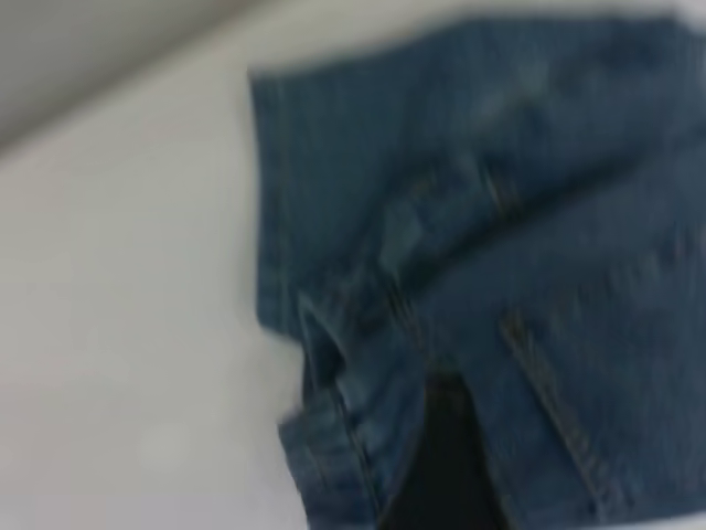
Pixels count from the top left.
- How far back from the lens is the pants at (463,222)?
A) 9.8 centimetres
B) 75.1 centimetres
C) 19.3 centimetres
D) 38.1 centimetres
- D
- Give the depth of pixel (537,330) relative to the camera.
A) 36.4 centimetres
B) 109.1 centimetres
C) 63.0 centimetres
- A
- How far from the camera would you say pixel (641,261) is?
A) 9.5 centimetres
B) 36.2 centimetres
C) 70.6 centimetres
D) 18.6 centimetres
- B
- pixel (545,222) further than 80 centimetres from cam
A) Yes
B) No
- B
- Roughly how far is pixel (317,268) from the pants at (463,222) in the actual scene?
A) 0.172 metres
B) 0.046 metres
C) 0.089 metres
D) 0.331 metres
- C
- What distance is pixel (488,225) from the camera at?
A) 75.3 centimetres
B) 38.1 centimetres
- B
